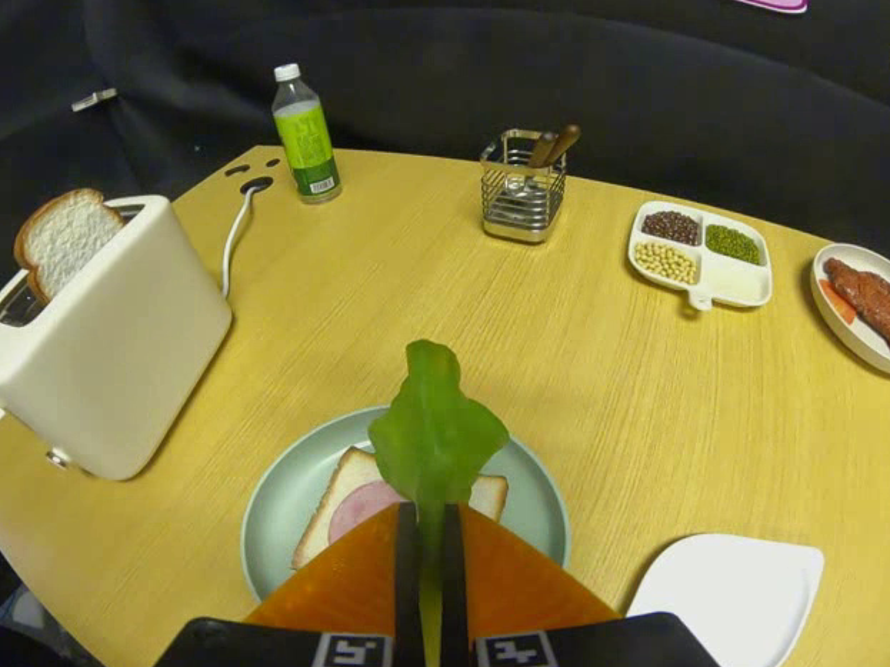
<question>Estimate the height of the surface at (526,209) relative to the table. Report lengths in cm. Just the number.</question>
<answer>4.5</answer>
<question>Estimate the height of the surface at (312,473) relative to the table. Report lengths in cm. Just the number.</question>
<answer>1.8</answer>
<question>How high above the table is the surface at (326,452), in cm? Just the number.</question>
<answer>2.3</answer>
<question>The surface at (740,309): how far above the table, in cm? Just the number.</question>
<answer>0.0</answer>
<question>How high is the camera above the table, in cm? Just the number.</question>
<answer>30.3</answer>
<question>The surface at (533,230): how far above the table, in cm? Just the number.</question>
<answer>2.4</answer>
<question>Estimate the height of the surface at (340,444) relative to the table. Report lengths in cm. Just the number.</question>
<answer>2.3</answer>
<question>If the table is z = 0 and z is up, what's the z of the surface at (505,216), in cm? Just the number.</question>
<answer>3.0</answer>
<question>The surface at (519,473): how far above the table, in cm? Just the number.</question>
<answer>1.6</answer>
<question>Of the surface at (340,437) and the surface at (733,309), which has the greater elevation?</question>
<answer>surface at (340,437)</answer>
